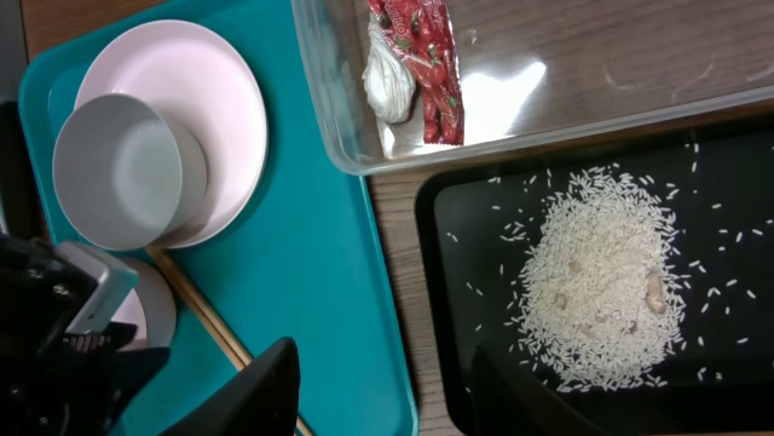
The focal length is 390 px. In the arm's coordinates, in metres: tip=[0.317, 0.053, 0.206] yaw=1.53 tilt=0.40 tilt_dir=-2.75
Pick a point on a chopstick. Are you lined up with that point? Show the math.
Chopstick: pixel (215, 327)
Where the gripper would land: (433, 244)
Offset right in the picture: about -0.188 m
Offset up in the picture: about -0.079 m
Picture right, in the arm's axes = (cos(yaw), sin(yaw)) = (cos(1.53), sin(1.53)) = (0.041, 0.999)
Picture up, in the arm's axes = (-sin(yaw), cos(yaw)) = (-0.999, 0.041)
Move = offset right * picture right + offset up * picture up = -0.188 * (0.041, 0.999) + (-0.079) * (-0.999, 0.041) = (0.071, -0.191) m
New position = tip + move = (0.317, 0.053) + (0.071, -0.191) = (0.388, -0.138) m
Distance to move = sqrt(0.071^2 + (-0.191)^2) = 0.204 m
Lined up (within 0.02 m)? 0.204 >= 0.02, so no
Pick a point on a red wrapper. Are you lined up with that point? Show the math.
Red wrapper: pixel (415, 24)
Where the gripper would land: (433, 244)
Offset right in the picture: about -0.012 m
Offset up in the picture: about 0.154 m
Picture right, in the arm's axes = (cos(yaw), sin(yaw)) = (cos(1.53), sin(1.53)) = (0.041, 0.999)
Picture up, in the arm's axes = (-sin(yaw), cos(yaw)) = (-0.999, 0.041)
Move = offset right * picture right + offset up * picture up = -0.012 * (0.041, 0.999) + 0.154 * (-0.999, 0.041) = (-0.154, -0.006) m
New position = tip + move = (0.317, 0.053) + (-0.154, -0.006) = (0.163, 0.047) m
Distance to move = sqrt((-0.154)^2 + (-0.006)^2) = 0.154 m
Lined up (within 0.02 m)? 0.154 >= 0.02, so no
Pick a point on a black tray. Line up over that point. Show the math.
Black tray: pixel (692, 406)
Where the gripper would land: (433, 244)
Offset right in the picture: about 0.177 m
Offset up in the picture: about -0.105 m
Picture right, in the arm's axes = (cos(yaw), sin(yaw)) = (cos(1.53), sin(1.53)) = (0.041, 0.999)
Picture up, in the arm's axes = (-sin(yaw), cos(yaw)) = (-0.999, 0.041)
Move = offset right * picture right + offset up * picture up = 0.177 * (0.041, 0.999) + (-0.105) * (-0.999, 0.041) = (0.112, 0.173) m
New position = tip + move = (0.317, 0.053) + (0.112, 0.173) = (0.429, 0.226) m
Distance to move = sqrt(0.112^2 + 0.173^2) = 0.206 m
Lined up to begin with (within 0.02 m)? 0.206 >= 0.02, so no
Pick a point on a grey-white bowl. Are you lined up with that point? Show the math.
Grey-white bowl: pixel (130, 167)
Where the gripper would land: (433, 244)
Offset right in the picture: about -0.268 m
Offset up in the picture: about 0.061 m
Picture right, in the arm's axes = (cos(yaw), sin(yaw)) = (cos(1.53), sin(1.53)) = (0.041, 0.999)
Picture up, in the arm's axes = (-sin(yaw), cos(yaw)) = (-0.999, 0.041)
Move = offset right * picture right + offset up * picture up = -0.268 * (0.041, 0.999) + 0.061 * (-0.999, 0.041) = (-0.072, -0.265) m
New position = tip + move = (0.317, 0.053) + (-0.072, -0.265) = (0.245, -0.212) m
Distance to move = sqrt((-0.072)^2 + (-0.265)^2) = 0.275 m
Lined up (within 0.02 m)? 0.275 >= 0.02, so no
